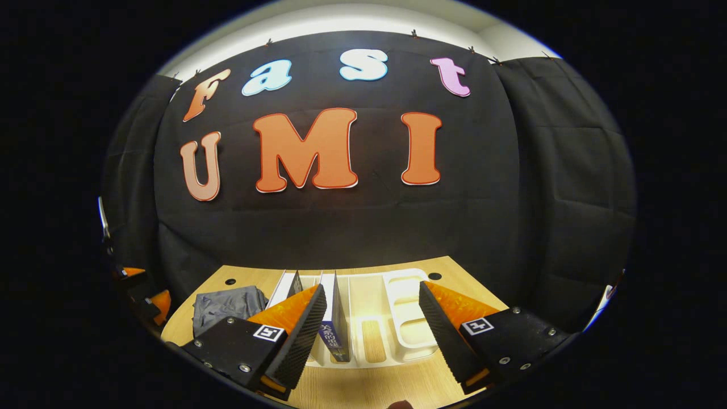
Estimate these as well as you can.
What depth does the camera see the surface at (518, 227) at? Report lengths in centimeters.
Roughly 66.7 centimeters from the viewpoint.

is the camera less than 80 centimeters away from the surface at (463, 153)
Yes

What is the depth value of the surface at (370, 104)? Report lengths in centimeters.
Roughly 48.3 centimeters from the viewpoint.

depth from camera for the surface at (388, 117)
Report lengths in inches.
It's roughly 19.8 inches from the lens.

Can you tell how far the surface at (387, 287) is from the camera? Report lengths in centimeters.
35.0 centimeters from the camera.

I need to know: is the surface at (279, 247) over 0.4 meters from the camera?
Yes

